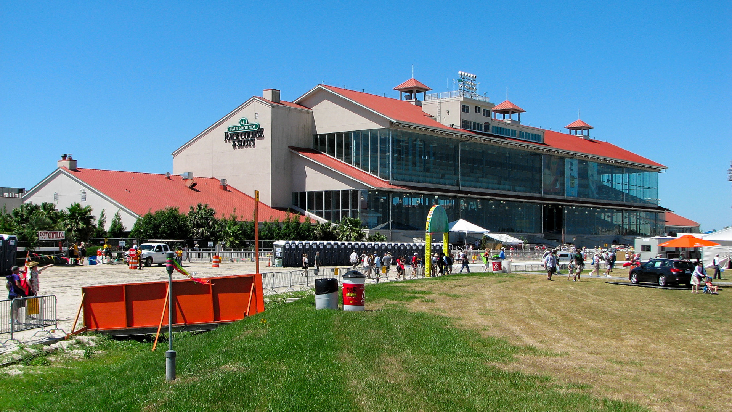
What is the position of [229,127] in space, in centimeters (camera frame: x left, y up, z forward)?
(1536, 885, 7350)

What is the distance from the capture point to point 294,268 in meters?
49.6

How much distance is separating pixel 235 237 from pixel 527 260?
29.2 m

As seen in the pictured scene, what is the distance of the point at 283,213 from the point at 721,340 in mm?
55183

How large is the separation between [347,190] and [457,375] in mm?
54346

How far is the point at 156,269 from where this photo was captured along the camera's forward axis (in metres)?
44.8

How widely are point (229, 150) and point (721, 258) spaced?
164 ft

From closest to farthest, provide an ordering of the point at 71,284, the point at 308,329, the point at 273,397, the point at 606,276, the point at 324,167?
the point at 273,397 < the point at 308,329 < the point at 71,284 < the point at 606,276 < the point at 324,167

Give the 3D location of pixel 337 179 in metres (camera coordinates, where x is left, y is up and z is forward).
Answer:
(2.92, 2.76, 67.12)

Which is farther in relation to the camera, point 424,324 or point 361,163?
point 361,163

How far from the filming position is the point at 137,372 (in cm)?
1393

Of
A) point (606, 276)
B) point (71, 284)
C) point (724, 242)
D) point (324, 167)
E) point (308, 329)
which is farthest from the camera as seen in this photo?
point (324, 167)

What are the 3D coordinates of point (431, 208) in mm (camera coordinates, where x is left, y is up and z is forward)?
(-4551, -198, 45250)

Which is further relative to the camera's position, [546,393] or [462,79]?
[462,79]

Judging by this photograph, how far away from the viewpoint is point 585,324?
2011cm

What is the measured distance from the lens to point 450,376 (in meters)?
12.4

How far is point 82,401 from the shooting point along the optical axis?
467 inches

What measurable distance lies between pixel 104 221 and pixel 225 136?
1948 cm

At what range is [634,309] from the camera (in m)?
24.1

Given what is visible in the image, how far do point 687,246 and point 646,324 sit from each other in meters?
20.3

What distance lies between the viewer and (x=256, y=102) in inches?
2805

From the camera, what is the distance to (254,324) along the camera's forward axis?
59.8 ft

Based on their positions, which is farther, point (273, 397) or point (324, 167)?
point (324, 167)
